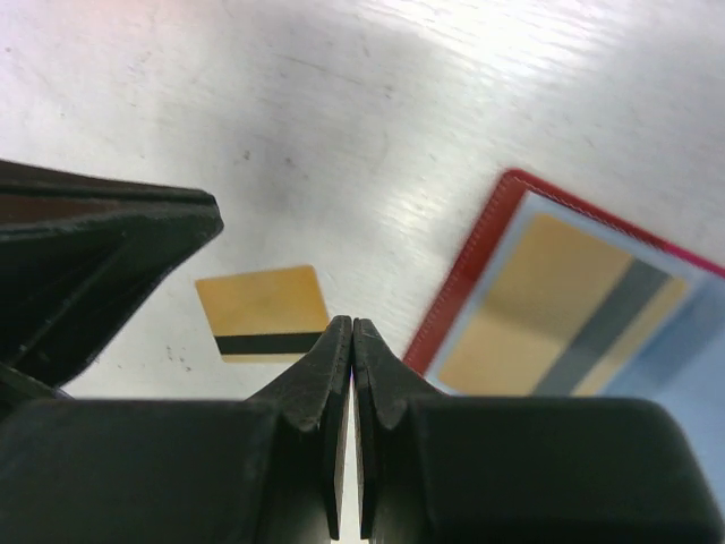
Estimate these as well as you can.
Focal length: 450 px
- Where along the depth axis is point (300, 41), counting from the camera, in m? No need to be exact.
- 0.18 m
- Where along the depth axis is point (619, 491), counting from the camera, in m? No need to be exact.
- 0.03 m
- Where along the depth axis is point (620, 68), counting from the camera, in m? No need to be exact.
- 0.14 m
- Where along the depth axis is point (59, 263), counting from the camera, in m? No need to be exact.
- 0.13 m
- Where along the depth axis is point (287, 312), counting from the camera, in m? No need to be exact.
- 0.23 m
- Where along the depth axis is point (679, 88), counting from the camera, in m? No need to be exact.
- 0.13 m
